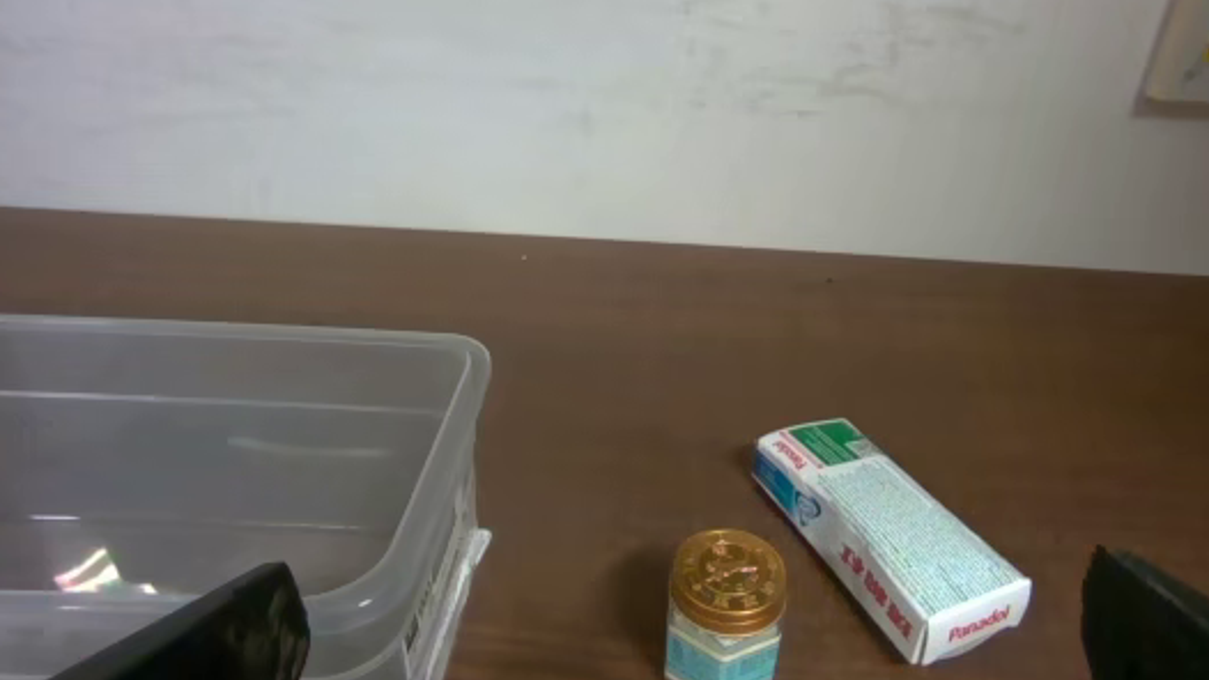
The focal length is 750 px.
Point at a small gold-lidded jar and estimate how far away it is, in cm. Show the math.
Position in the image: (727, 582)
Edge pixels: (670, 614), (780, 621)
Size in the image = √((780 − 670)² + (621 − 614)²) = 110 px
True size ≈ 3.7 cm
Distance from the camera = focal length × true size / size in the image = 750 × 3.7 / 110 = 25.2 cm
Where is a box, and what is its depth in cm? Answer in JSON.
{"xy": [941, 593], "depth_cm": 27.3}
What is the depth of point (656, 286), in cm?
55.5
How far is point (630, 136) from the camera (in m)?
0.583
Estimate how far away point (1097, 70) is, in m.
0.542
